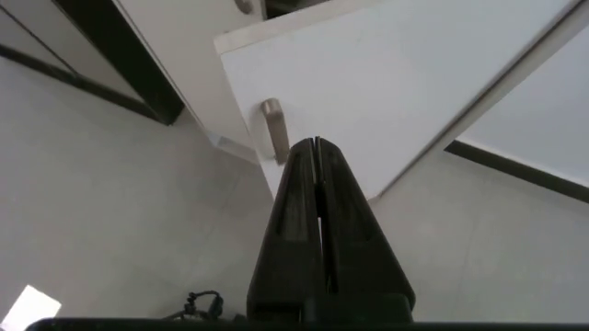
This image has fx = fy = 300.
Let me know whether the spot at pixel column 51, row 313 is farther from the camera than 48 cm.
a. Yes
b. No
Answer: a
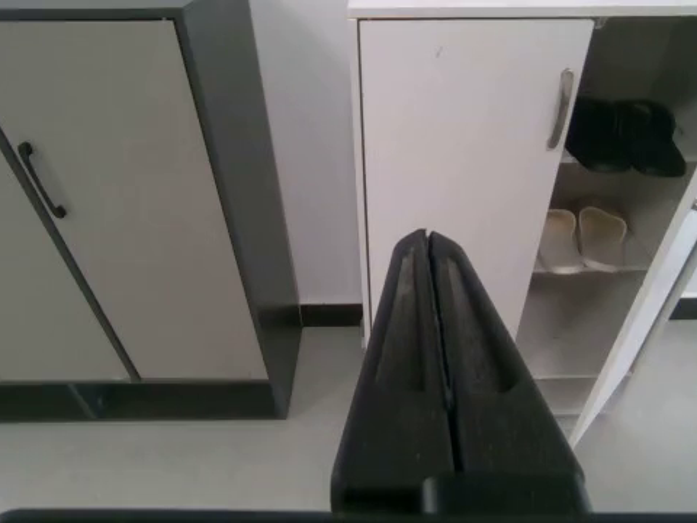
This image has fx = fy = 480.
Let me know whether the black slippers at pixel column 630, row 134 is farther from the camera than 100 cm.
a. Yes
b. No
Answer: b
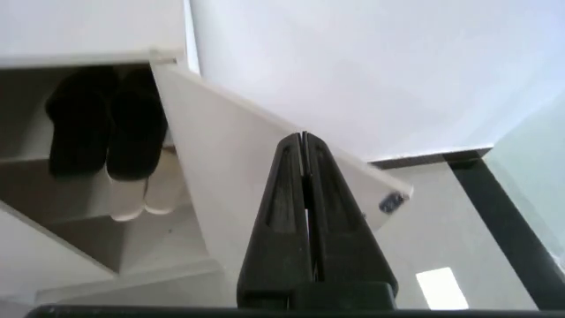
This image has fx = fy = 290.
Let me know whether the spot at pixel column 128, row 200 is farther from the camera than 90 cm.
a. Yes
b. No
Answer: b
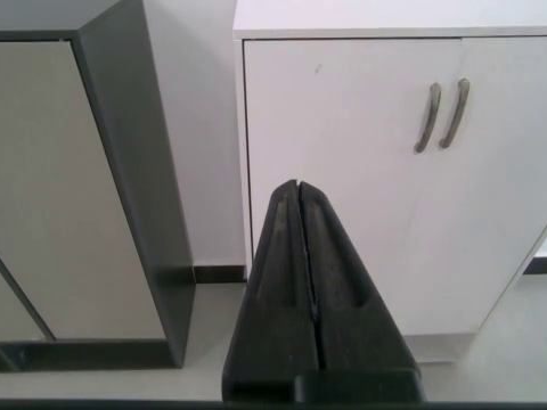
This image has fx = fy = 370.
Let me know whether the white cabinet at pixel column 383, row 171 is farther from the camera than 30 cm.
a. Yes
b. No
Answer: a
